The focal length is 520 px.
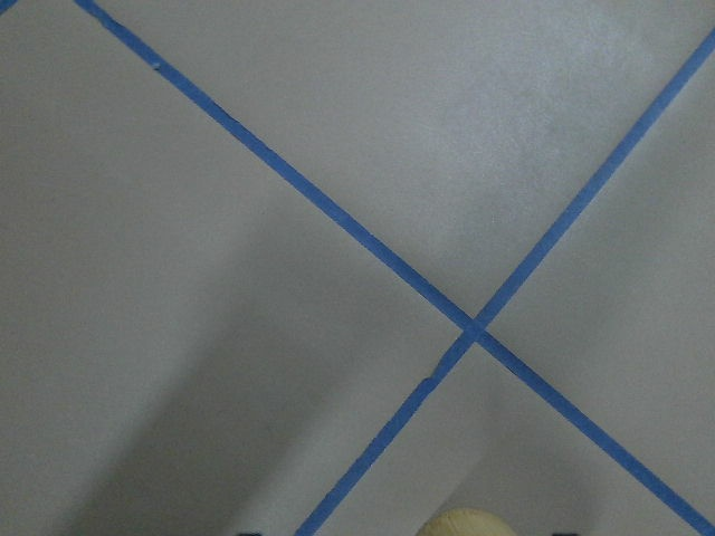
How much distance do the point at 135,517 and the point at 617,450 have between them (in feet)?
1.030

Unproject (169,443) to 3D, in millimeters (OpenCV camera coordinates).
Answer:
(-122, 115, 332)

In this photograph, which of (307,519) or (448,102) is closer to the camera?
(307,519)

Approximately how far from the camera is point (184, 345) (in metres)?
0.337

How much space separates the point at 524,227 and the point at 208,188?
0.213 metres

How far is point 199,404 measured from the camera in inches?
13.17

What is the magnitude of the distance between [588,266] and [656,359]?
7.6 centimetres

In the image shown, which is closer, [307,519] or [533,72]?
[307,519]

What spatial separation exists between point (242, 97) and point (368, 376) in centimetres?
20.5

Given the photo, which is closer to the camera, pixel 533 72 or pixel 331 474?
pixel 331 474

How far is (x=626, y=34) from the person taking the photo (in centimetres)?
35.8

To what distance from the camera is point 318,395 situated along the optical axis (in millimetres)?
336

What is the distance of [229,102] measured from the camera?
0.348m

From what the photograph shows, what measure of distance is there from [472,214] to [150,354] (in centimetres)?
23.1

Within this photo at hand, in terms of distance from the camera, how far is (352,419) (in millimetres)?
335

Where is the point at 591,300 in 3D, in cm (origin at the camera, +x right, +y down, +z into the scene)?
(15.5, 2.3, 34.3)

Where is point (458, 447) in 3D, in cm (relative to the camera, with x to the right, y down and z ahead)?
(6.5, 11.8, 33.5)

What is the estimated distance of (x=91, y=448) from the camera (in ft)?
1.086

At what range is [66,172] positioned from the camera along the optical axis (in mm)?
343

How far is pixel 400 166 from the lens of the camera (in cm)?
34.7

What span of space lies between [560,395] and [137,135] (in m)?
0.330
